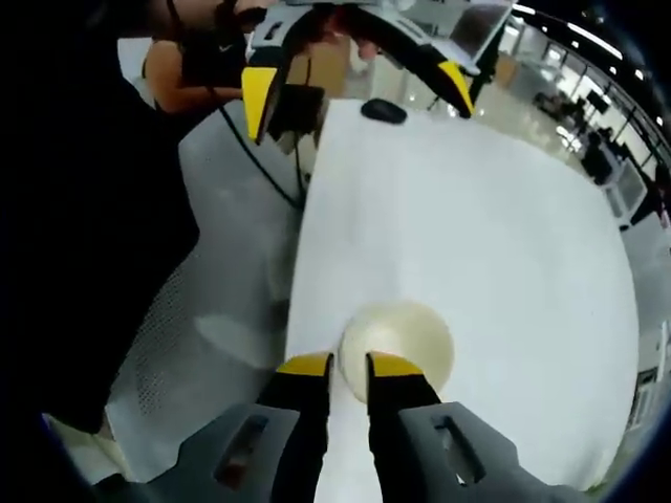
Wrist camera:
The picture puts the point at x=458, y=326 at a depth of 0.24 metres.
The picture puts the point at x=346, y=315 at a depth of 0.24 metres.
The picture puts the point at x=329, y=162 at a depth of 0.34 metres.
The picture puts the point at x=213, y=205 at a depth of 0.19 metres.
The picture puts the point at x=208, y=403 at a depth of 0.15 metres.
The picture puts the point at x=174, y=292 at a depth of 0.14 metres.
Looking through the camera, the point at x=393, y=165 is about 0.35 metres away.
